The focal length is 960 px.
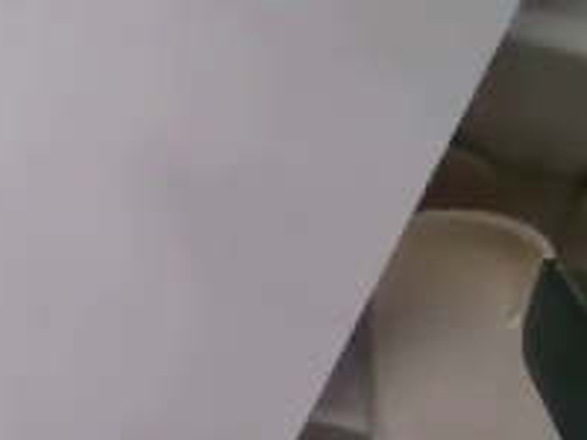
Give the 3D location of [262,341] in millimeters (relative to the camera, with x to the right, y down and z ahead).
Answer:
(-10, 39, 309)

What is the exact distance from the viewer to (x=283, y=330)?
0.998ft

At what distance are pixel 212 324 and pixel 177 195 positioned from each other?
5.4 cm

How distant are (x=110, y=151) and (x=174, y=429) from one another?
0.131 meters

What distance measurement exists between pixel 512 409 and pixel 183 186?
9.98 inches

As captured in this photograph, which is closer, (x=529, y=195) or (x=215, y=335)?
(x=215, y=335)

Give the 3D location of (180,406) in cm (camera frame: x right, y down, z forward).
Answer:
(-4.0, 6.6, 34.0)

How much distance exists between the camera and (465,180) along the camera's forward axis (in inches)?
22.53

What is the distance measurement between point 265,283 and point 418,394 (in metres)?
0.187

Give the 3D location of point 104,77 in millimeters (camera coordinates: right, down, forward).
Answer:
(-48, -36, 247)

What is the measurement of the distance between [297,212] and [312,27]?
0.186 feet

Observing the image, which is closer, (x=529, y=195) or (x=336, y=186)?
(x=336, y=186)

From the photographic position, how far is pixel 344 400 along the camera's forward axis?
45.5cm

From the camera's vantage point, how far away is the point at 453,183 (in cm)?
57.1

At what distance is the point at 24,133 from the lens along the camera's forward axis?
10.32 inches

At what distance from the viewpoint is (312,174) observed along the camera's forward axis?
0.857ft

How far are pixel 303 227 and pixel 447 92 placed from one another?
0.183ft

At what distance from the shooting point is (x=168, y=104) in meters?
0.250

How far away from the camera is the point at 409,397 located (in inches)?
17.84

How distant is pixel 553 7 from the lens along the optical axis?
32.2cm
